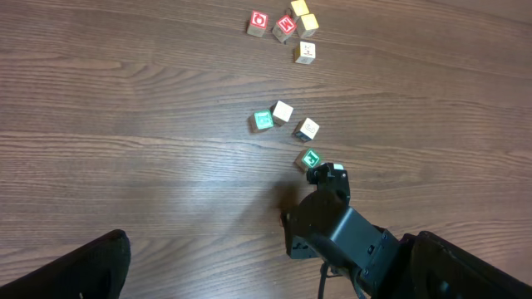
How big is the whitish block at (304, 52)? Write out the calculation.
Real size ≈ 3.9 cm
Edge pixels: (294, 52), (315, 52)
Size in pixels = 315 − 294 = 21 px
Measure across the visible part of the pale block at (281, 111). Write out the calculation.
Real size ≈ 3.5 cm
Edge pixels: (276, 122), (285, 104)
Size in pixels = √((285 − 276)² + (122 − 104)²) = 20 px
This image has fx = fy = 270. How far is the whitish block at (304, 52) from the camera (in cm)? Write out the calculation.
Depth = focal length × real size / size in pixels = 270 × 3.9 / 21 = 50.1 cm
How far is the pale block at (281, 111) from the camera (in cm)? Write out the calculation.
Depth = focal length × real size / size in pixels = 270 × 3.5 / 20 = 47.2 cm
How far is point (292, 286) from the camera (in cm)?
46.8
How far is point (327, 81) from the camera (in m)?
0.548
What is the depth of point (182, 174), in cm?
44.0
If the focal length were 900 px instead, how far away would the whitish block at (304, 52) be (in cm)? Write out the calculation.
Depth = focal length × real size / size in pixels = 900 × 3.9 / 21 = 167.1 cm
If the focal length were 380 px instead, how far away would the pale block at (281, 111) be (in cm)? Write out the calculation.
Depth = focal length × real size / size in pixels = 380 × 3.5 / 20 = 66.5 cm
